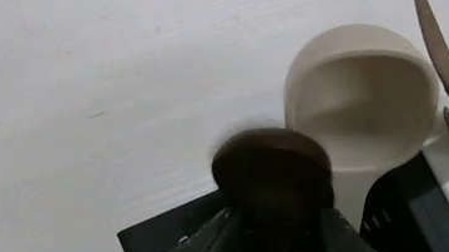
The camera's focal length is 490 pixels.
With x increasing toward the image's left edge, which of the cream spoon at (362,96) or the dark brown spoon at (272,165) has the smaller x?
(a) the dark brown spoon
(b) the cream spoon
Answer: (b) the cream spoon
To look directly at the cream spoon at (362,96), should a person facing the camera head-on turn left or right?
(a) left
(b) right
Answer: (a) left
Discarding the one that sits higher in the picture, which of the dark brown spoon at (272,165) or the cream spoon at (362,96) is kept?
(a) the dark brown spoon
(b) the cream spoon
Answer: (a) the dark brown spoon
